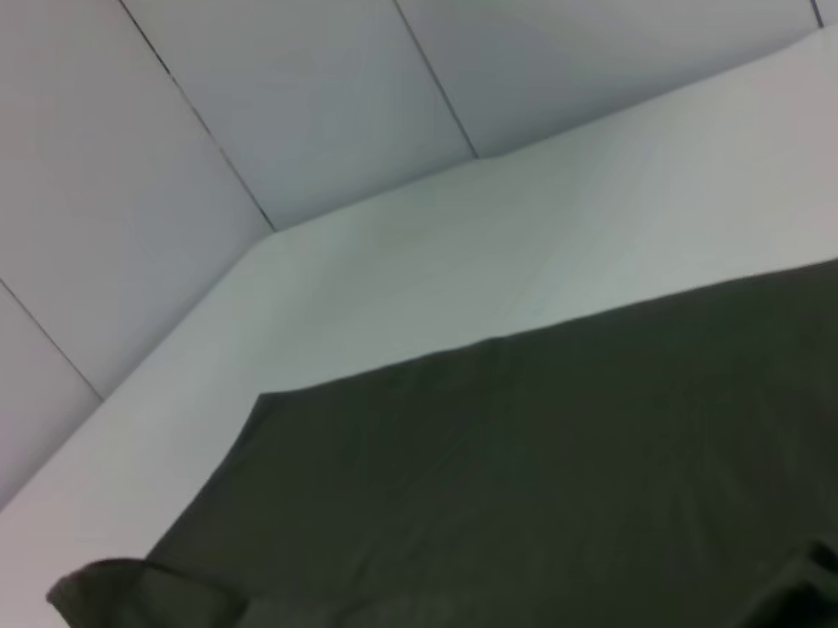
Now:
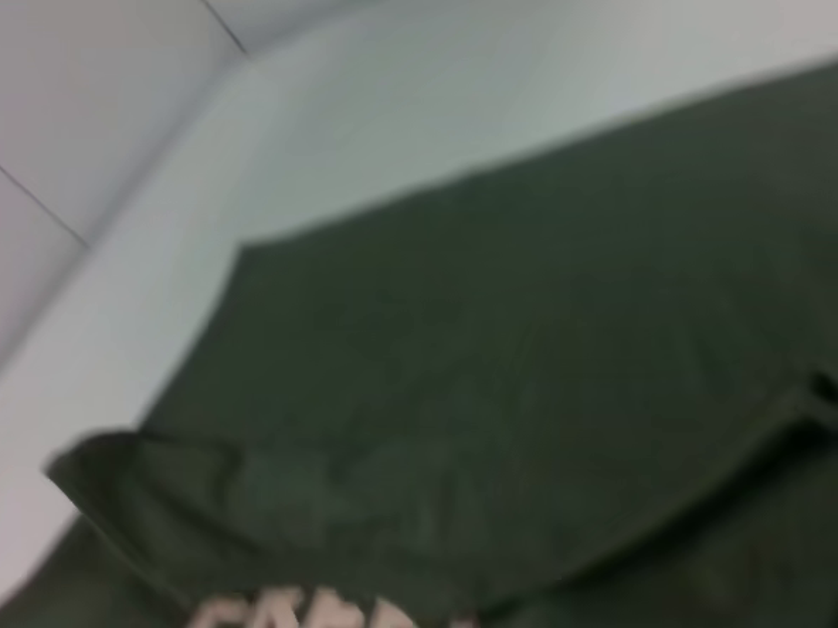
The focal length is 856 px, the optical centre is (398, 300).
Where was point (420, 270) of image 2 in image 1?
[430, 431]
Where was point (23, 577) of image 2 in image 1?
out of view
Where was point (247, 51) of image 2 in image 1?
[277, 229]
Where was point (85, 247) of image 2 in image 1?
[99, 399]
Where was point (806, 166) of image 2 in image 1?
[802, 352]
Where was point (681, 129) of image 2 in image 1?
[684, 314]
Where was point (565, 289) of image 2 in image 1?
[571, 455]
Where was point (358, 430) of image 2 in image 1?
[357, 586]
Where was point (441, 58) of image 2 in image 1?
[460, 243]
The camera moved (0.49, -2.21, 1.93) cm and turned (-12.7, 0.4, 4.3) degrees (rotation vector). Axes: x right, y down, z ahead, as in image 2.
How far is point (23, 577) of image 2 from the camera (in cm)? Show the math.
Match in image 1: out of view, so can't triangulate
Depth ≈ 60.1 cm
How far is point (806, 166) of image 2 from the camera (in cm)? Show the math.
Match in image 1: (802, 352)
Lens distortion: small
Corrected for the turn = (802, 352) rotated by (12.7, -0.4, -4.3) degrees = (796, 130)
Shift in y = 130 - 166 = -36 px
Pixels from centre = 130 - 300 = -170 px
Depth = (focal length · move down - pixels from centre · move ahead) / shift = (856 · (-2.21) - (-170) · 1.93) / (-36) = (-1891.76 - (-328.1)) / (-36) = -1563.66 / (-36) = 43.4 cm
